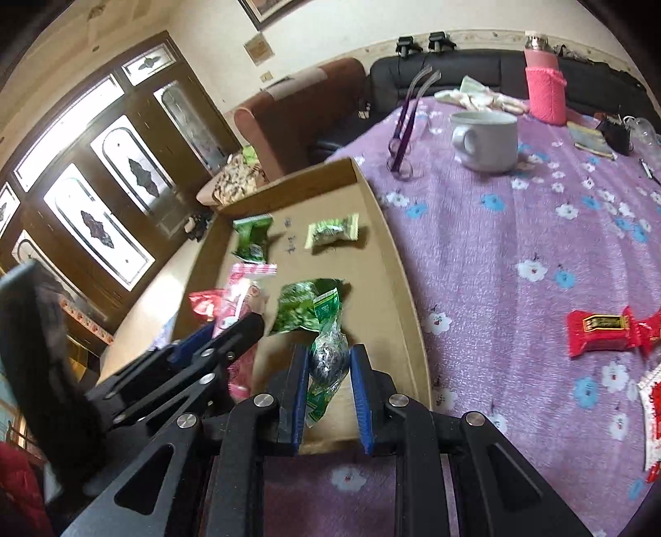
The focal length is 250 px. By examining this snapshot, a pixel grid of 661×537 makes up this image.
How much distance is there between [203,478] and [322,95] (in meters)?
1.622

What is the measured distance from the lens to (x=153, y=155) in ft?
6.990

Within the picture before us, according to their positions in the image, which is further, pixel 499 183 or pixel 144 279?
pixel 144 279

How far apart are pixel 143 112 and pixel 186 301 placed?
10.423ft

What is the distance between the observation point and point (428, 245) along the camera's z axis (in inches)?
8.26

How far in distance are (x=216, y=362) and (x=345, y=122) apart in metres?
1.557

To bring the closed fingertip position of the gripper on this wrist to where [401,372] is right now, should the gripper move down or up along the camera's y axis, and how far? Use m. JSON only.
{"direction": "down", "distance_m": 0.020}

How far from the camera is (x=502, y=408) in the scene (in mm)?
112

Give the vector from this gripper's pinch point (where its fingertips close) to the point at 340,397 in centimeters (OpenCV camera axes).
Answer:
(0.8, 3.8, 2.6)

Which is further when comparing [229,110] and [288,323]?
[229,110]

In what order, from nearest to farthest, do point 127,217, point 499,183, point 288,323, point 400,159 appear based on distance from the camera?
point 288,323 → point 499,183 → point 400,159 → point 127,217

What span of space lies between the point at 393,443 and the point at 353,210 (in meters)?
0.252

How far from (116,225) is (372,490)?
3.154 m

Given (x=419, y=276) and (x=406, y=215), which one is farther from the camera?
(x=406, y=215)

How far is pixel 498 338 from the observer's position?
13.8 cm

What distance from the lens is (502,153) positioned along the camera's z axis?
7.94 inches

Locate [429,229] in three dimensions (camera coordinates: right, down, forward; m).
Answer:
(0.096, -0.052, 0.221)

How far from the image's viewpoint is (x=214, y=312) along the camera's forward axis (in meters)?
0.198

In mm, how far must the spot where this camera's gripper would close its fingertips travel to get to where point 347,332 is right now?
58

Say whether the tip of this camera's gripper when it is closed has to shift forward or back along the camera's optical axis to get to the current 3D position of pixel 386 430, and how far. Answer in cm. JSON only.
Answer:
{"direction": "back", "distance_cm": 6.1}

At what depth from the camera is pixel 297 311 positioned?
0.590 feet

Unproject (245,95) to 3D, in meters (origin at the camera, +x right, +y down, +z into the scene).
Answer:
(-0.906, -2.128, 2.149)

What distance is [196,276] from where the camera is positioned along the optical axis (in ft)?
0.880

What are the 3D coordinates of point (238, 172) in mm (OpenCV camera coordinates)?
(-759, -965, 1938)

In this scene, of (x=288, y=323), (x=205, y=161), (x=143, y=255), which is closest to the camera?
(x=288, y=323)

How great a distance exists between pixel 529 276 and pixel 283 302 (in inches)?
7.60

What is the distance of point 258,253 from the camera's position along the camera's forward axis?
0.880 feet
